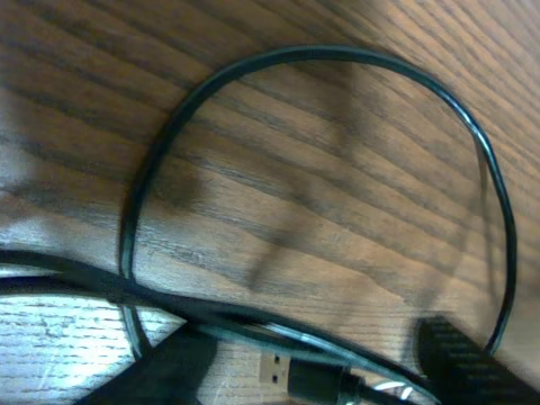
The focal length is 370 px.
<question>Q: fingertip offset to the USB plug near (x=282, y=369) in gripper frame?</question>
<answer>12 mm left / 38 mm down / 19 mm forward</answer>
